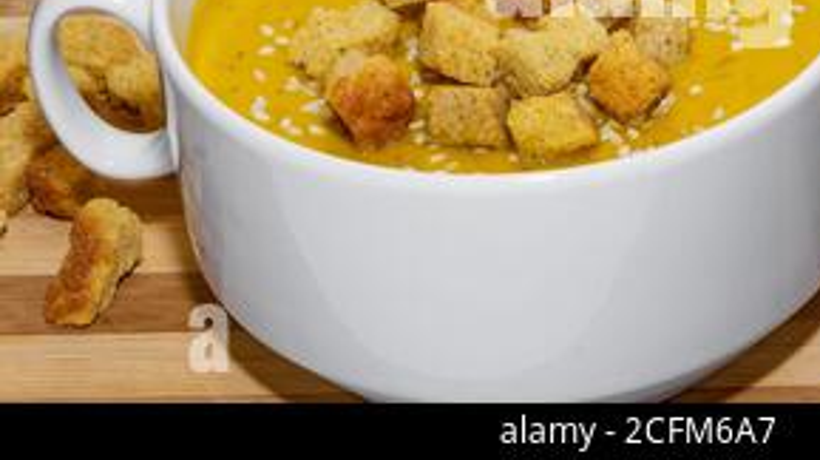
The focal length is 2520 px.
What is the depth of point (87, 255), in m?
0.479
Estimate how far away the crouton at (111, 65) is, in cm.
52.3
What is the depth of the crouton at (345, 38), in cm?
46.4
